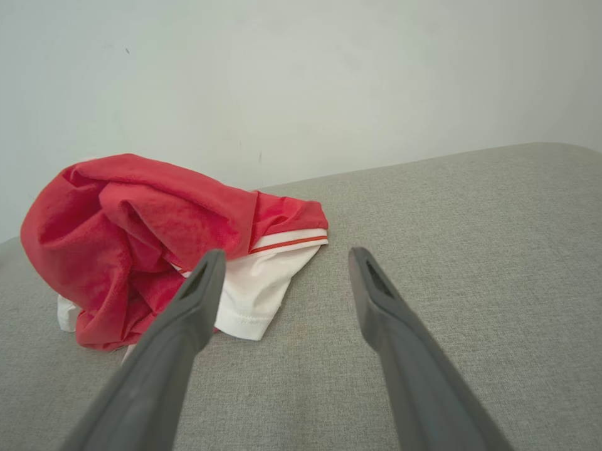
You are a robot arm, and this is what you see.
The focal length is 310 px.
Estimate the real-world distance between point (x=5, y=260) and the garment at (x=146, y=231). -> 42.9 cm
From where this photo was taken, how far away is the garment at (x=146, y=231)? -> 21.8 cm
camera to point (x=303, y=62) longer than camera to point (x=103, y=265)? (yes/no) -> yes
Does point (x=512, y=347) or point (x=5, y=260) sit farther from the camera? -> point (x=5, y=260)
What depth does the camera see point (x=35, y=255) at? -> 20.6 cm
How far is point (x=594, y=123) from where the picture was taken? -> 58.7 cm
